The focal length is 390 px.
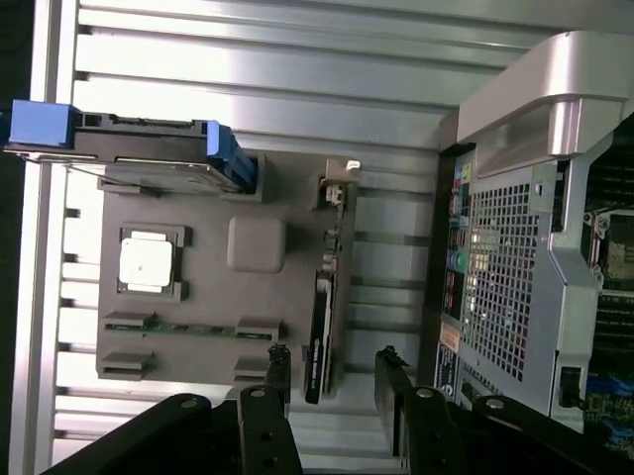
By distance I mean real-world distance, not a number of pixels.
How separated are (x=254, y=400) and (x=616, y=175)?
1.225 ft

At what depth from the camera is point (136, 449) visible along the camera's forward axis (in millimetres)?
80

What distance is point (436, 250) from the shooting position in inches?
13.26

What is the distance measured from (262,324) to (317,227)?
9.6 centimetres

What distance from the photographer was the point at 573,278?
18.7 centimetres

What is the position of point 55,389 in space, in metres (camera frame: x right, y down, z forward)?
(-0.235, 0.133, 0.348)

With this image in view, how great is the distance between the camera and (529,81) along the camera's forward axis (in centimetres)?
20.3

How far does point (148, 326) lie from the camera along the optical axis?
32.3 cm

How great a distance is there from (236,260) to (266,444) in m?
0.130

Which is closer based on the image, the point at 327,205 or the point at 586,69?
the point at 586,69

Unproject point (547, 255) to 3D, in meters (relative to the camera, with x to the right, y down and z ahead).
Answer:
(0.119, 0.007, 0.199)

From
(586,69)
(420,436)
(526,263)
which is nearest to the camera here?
(420,436)

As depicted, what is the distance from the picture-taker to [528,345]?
0.687ft

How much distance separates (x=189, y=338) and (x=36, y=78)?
0.266 m

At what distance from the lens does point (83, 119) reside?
0.617 feet

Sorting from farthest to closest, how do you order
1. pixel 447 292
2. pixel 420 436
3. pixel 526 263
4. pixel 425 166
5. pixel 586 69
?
pixel 425 166 > pixel 447 292 > pixel 526 263 > pixel 586 69 > pixel 420 436

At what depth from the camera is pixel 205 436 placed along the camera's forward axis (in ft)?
0.310

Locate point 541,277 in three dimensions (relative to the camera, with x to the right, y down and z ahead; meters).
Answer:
(0.118, 0.019, 0.203)

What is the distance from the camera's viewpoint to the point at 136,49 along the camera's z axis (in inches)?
13.43

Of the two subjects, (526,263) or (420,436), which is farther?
(526,263)

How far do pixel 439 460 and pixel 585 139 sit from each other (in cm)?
17.9

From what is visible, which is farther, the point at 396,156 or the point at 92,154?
the point at 396,156
